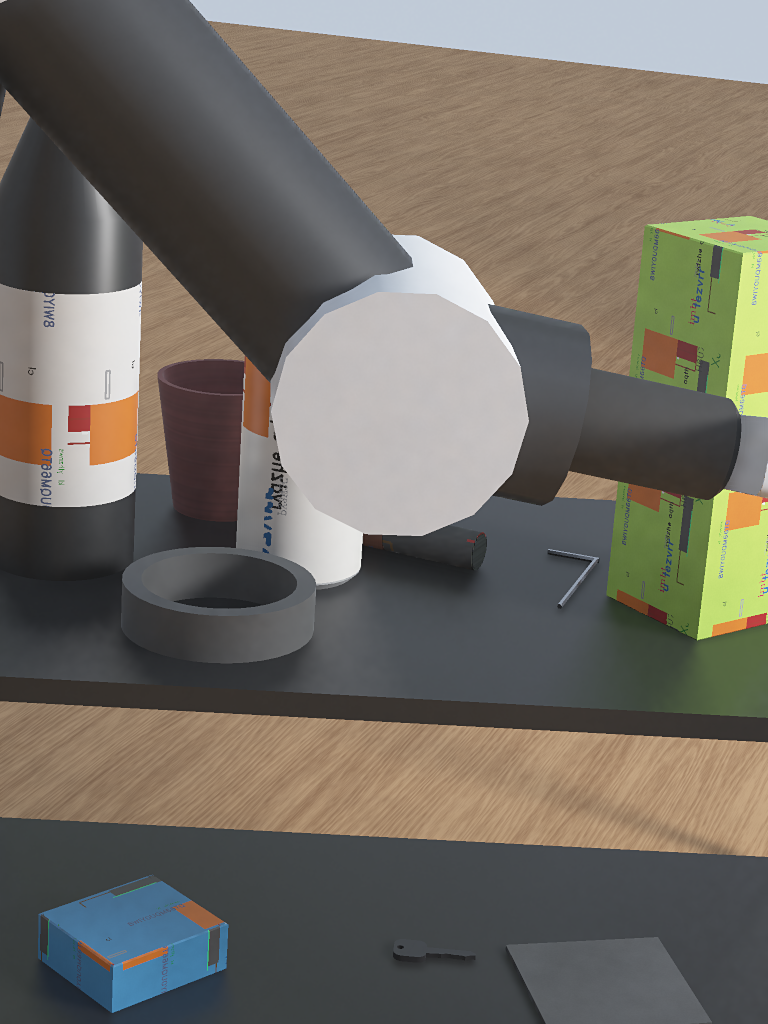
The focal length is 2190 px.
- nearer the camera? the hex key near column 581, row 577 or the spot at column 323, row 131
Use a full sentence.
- The hex key near column 581, row 577 and the spot at column 323, row 131 differ in depth, and the closer of them is the hex key near column 581, row 577.
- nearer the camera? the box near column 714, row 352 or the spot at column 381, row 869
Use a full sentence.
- The box near column 714, row 352 and the spot at column 381, row 869 differ in depth, and the closer of them is the box near column 714, row 352.
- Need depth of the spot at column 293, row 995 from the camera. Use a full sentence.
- The camera sees the spot at column 293, row 995 at a depth of 1.19m.
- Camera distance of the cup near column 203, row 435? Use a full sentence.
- The camera is separated from the cup near column 203, row 435 by 1.20m.
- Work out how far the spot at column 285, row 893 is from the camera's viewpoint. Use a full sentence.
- The camera is separated from the spot at column 285, row 893 by 1.30m.
